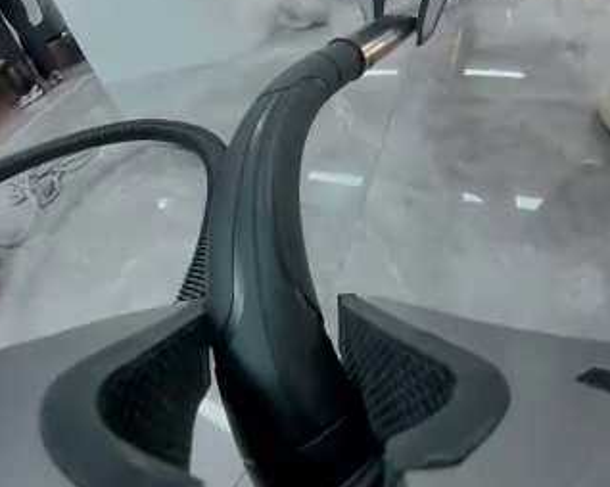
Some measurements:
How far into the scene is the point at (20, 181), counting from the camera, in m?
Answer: Roughly 0.518 m
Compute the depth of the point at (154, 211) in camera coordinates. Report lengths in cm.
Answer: Roughly 35.2 cm
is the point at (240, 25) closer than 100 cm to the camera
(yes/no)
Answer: Yes
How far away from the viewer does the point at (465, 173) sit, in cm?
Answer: Roughly 27.5 cm
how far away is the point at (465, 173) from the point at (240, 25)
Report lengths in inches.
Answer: Roughly 26.0 in
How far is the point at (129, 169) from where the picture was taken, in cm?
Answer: Roughly 42.9 cm
